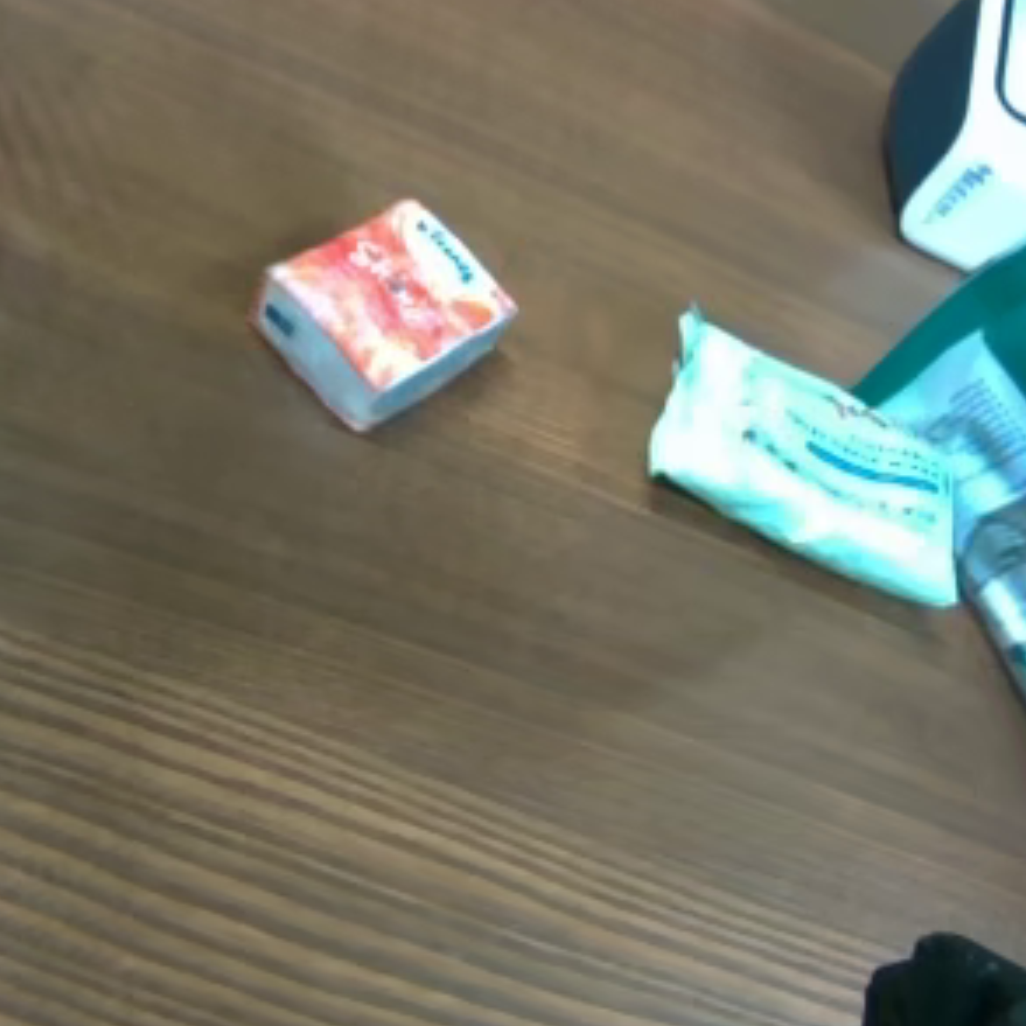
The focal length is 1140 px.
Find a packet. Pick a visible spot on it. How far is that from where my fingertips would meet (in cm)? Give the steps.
Where the fingertips would meet: pixel (348, 994), depth ≈ 9.5 cm
Packet: pixel (772, 446), depth ≈ 39.0 cm
Ahead = object depth − fingertip depth = 39.0 − 9.5 = 29.5 cm
Right of the fingertips ≈ 14.3 cm
Down from the fingertips ≈ -8.4 cm
Distance = √(ahead² + right² + down²) = √(29.5² + 14.3² + (-8.4)²) = 33.8 cm
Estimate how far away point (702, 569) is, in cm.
38.9
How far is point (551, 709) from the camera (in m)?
0.34
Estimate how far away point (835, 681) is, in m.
0.39
